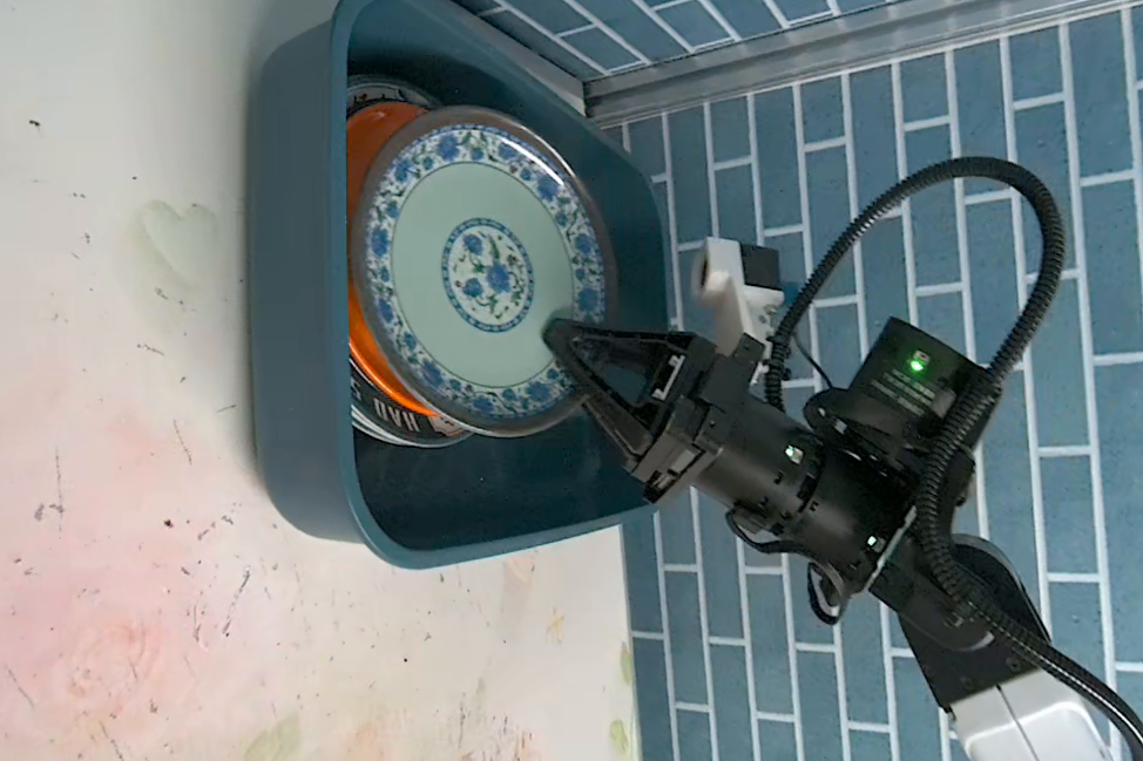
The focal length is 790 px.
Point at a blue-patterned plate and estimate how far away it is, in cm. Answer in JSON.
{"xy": [477, 232], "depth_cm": 41.6}
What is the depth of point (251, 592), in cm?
34.9
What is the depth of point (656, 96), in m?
0.697
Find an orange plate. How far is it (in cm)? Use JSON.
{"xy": [374, 124], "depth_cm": 37.5}
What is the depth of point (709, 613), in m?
0.727
